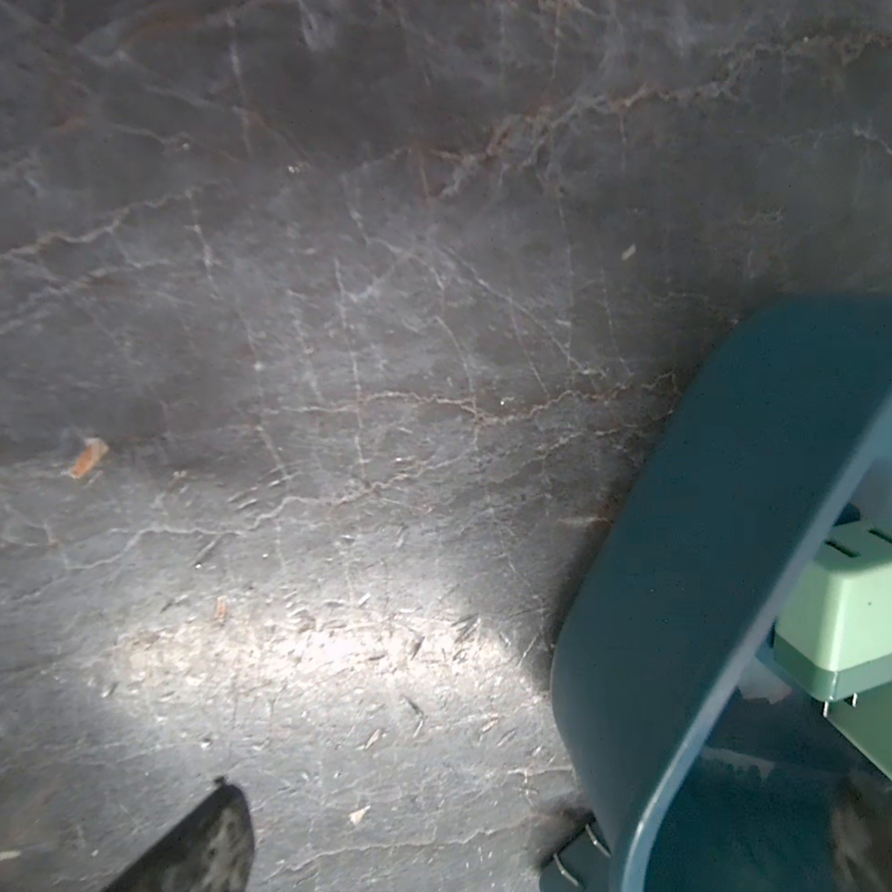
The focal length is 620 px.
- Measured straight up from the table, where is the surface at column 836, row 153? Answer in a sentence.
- Relative to the table, the height of the surface at column 836, row 153 is 0.0 cm.
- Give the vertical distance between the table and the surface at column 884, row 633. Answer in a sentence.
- The surface at column 884, row 633 is 2.8 cm above the table.
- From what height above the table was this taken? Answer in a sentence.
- The camera is 13.3 cm above the table.
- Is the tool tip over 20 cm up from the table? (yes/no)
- No.
